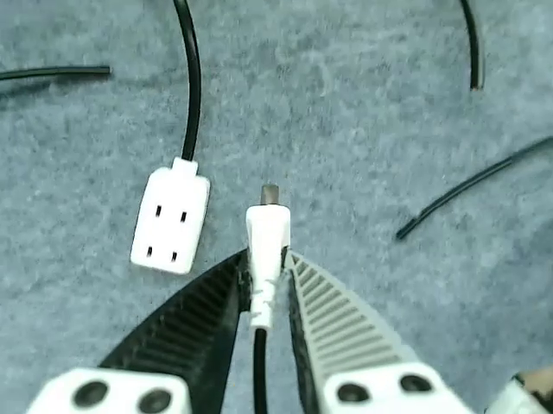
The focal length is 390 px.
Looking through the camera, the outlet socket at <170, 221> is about 0.18 meters away.
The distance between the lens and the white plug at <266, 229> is 0.13 meters.
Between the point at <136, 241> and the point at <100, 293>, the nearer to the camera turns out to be the point at <136, 241>.
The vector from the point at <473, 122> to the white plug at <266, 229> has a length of 0.13 meters.
